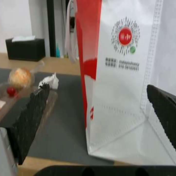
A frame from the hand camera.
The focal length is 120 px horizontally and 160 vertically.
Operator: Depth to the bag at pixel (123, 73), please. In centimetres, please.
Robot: Estimated at 20.9 centimetres.
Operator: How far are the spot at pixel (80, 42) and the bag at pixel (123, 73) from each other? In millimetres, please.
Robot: Roughly 111 millimetres.
